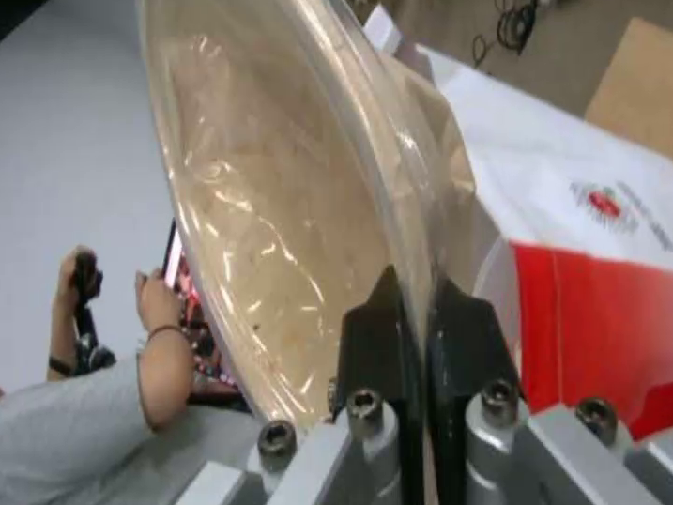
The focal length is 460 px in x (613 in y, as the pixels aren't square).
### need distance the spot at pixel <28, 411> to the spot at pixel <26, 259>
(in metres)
2.930 metres

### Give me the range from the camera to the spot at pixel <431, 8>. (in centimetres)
261.7 centimetres

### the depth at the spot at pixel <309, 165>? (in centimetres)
18.7 centimetres

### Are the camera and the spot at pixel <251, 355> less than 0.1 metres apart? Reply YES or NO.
NO

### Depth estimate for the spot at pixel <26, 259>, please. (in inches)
124.7 inches

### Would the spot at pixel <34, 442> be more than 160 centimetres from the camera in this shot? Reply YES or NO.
NO

